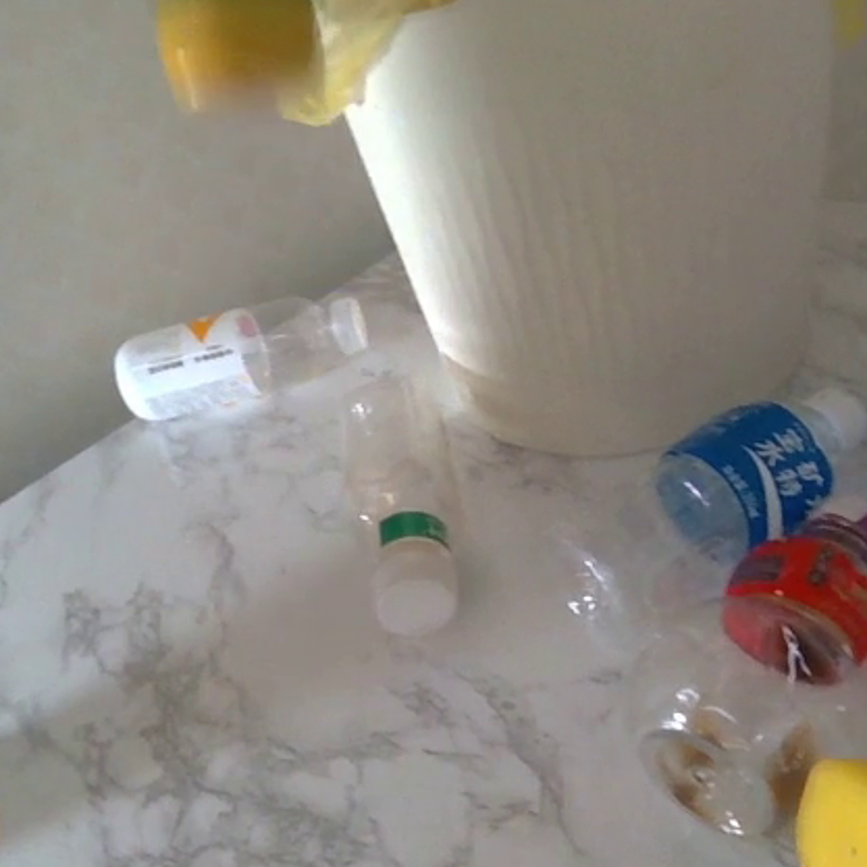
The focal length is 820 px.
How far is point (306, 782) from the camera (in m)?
0.358
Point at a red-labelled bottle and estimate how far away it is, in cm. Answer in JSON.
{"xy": [803, 601], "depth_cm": 29.1}
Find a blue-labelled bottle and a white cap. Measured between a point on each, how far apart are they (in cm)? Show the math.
Blue-labelled bottle: at (749, 475), depth ≈ 33.6 cm
White cap: at (416, 589), depth ≈ 37.3 cm
Gap across the image ≈ 14.6 cm
Depth gap = 37.3 − 33.6 = 3.7 cm
Straight-line distance = √(gap across the image² + depth gap²) = √(14.6² + 3.7²) = 15.1 cm
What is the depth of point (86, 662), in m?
0.462
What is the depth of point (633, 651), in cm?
35.8
